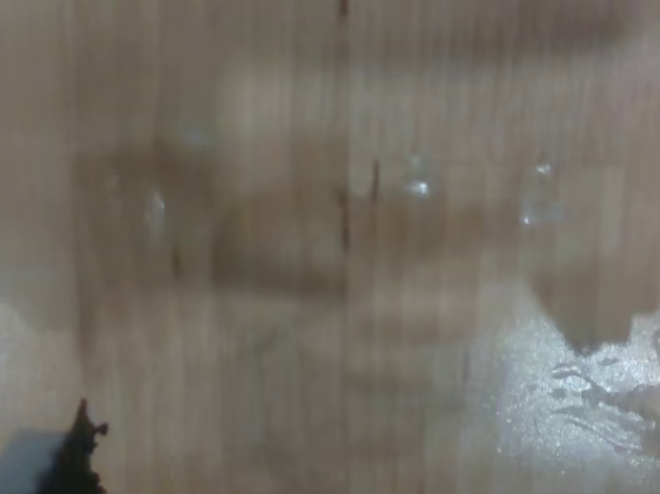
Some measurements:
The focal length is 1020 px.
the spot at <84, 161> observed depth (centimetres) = 16
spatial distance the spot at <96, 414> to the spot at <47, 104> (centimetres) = 5
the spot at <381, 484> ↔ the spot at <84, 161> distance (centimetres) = 7
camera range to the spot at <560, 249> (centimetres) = 16
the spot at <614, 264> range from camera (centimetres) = 16
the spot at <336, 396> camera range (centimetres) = 17
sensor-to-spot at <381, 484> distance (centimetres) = 17
